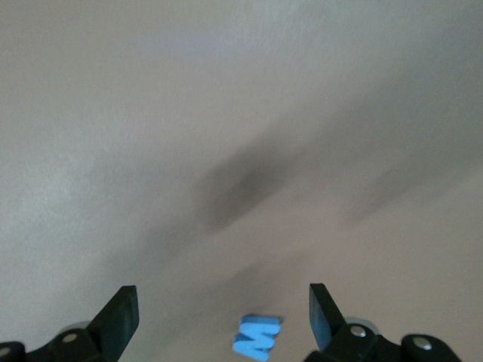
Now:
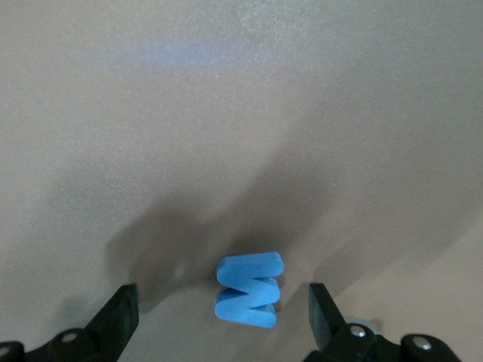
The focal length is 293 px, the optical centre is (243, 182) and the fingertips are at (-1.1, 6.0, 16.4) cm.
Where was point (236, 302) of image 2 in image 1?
[247, 343]
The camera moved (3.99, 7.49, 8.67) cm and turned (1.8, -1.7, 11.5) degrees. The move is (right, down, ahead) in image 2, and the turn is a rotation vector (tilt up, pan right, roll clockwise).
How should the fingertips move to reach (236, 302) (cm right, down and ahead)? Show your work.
Match in image 1: (247, 343)
Lens distortion: small
Corrected for the turn = (247, 343) rotated by (-1.8, 1.7, -11.5) degrees = (289, 351)
Shift in x = 289 - 236 = 53 px
Pixels from centre = 289 - 243 = 46 px
Depth = (focal length · move right - pixels from centre · move ahead) / shift = (293 · 3.99 - 46 · 8.67) / 53 = (1169.07 - 398.82) / 53 = 770.25 / 53 = 14.5 cm
Right of the camera = (x - centre x) · depth / focal length = (236 - 243) · 14.5 / 293 = -0.3 cm
Down from the camera = (y - centre y) · depth / focal length = (302 - 182) · 14.5 / 293 = 5.9 cm
From the fingertips = (right, down, depth) - fingertips = (-0.3, 5.9, 14.5) - (-1.1, 6.0, 16.4) = (0.8, -0.1, -1.9) cm
Between the fingers? yes
